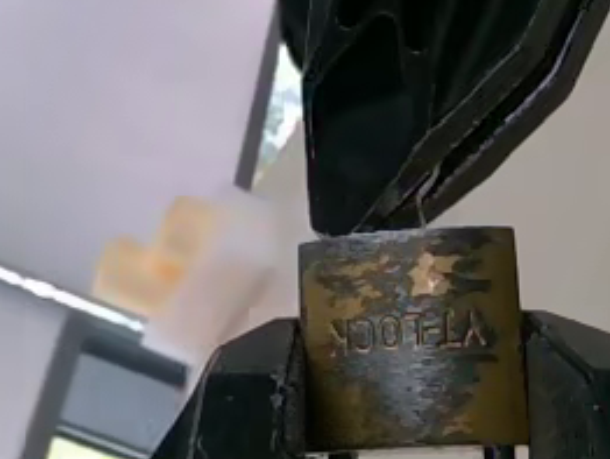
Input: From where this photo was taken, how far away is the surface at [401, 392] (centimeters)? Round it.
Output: 9 centimetres
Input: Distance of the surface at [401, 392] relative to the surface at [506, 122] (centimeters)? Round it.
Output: 3 centimetres
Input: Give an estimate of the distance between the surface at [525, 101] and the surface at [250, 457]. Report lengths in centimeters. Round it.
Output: 6 centimetres
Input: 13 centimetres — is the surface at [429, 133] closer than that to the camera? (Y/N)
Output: Y
